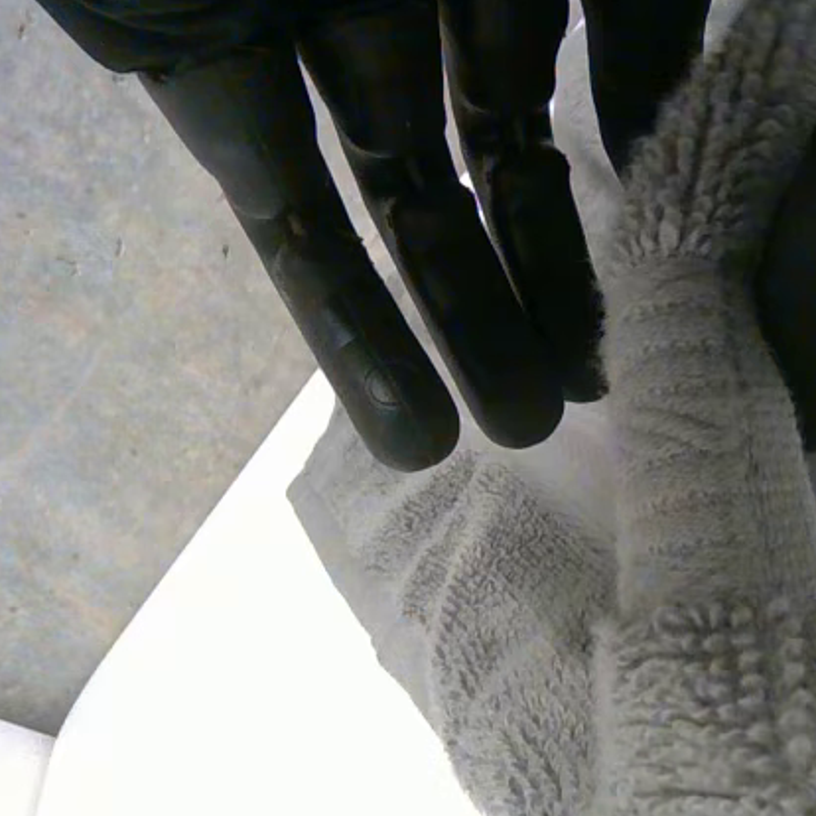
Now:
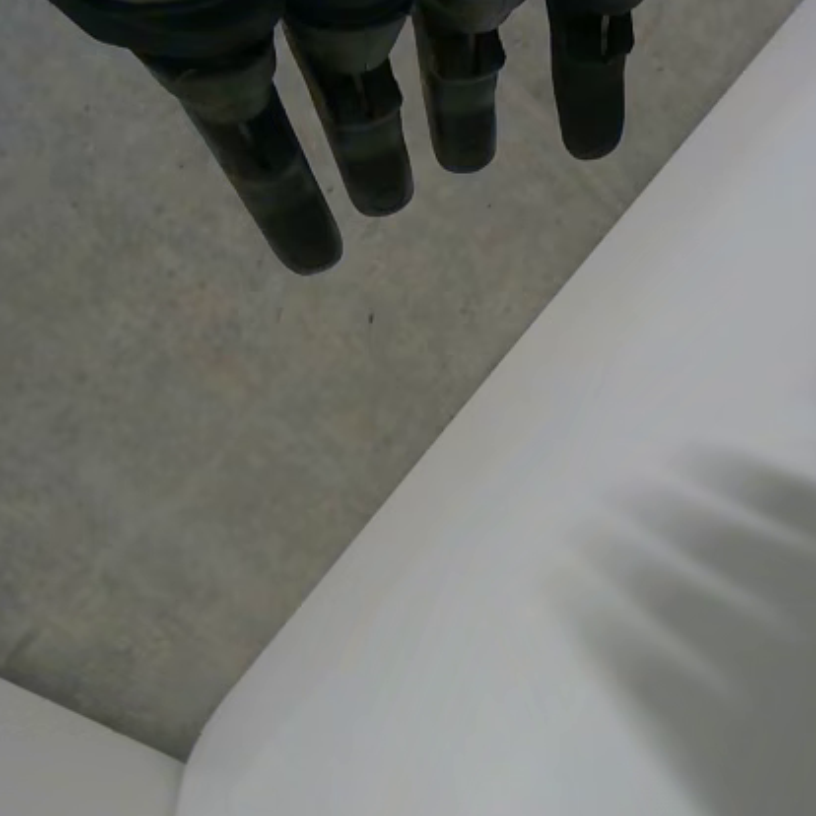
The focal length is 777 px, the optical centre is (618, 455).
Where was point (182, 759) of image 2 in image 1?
[53, 734]
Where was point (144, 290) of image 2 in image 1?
out of view
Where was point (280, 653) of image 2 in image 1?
[153, 611]
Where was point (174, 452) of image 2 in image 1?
[9, 403]
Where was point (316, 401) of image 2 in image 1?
[170, 341]
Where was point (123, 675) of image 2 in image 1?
out of view
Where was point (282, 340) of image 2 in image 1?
[124, 276]
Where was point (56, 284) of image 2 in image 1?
out of view
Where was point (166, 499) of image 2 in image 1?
[6, 456]
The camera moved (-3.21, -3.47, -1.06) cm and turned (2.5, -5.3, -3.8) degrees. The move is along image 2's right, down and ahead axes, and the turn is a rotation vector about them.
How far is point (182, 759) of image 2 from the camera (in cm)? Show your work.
In image 1: (53, 734)
Lens distortion: small
Without the rotation = (53, 734) rotated by (-2.5, 5.3, 3.8) degrees = (132, 720)
Disparity in x = 132 − 182 = -50 px
Pixels from centre = 132 − 618 = -486 px
Depth = (focal length × move right − pixels from centre × move ahead) / disparity = (777 × (-3.21) − (-486) × (-1.06)) / (-50) = (-2494.17 − 515.16) / (-50) = -3009.33 / (-50) = 60.2 cm
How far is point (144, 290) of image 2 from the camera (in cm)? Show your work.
In image 1: out of view, so can't triangulate
Estimated depth ≈ 53.6 cm
